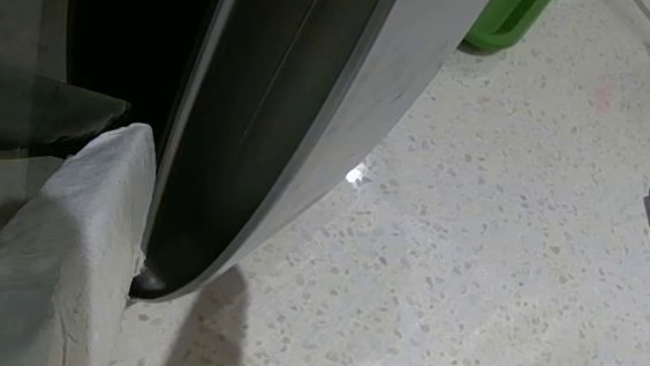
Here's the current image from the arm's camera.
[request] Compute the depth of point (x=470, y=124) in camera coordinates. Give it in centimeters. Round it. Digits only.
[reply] 36
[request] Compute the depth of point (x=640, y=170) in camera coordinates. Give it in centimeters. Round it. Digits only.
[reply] 39
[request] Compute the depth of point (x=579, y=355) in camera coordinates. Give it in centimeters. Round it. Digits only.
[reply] 32
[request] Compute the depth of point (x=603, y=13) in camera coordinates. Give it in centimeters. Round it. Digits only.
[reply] 44
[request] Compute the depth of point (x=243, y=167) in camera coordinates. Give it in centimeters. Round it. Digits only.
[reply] 13
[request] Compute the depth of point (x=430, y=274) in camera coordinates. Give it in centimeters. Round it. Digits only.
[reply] 31
